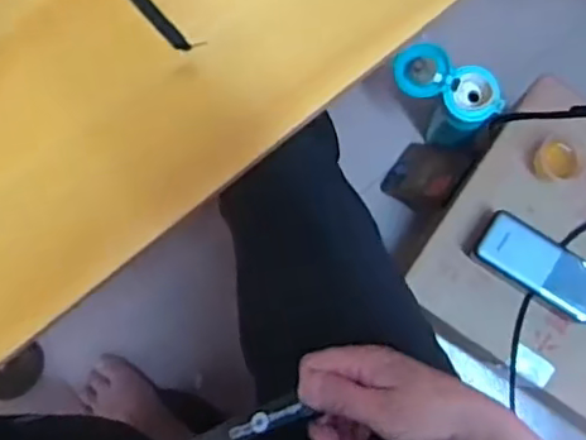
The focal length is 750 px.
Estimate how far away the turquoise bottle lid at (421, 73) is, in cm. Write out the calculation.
Edges: (391, 70), (452, 70)
Physical size ≈ 6.5 cm
Size in the image = 452 - 391 = 61 px
Depth = focal length × physical size / size in the image = 750 × 6.5 / 61 = 79.9 cm
